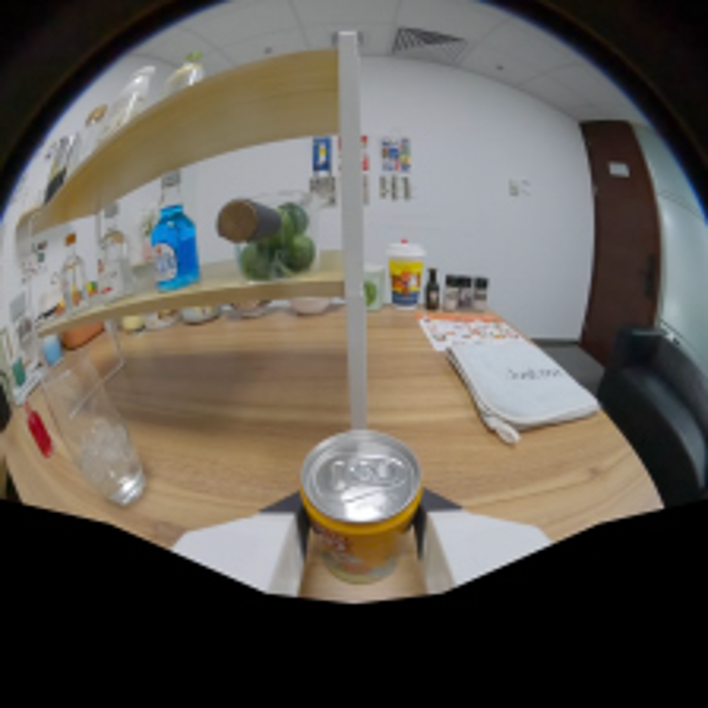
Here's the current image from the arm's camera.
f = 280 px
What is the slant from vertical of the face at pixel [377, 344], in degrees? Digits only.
90
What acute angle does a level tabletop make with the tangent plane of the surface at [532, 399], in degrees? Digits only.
1
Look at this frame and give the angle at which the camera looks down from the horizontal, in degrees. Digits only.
27
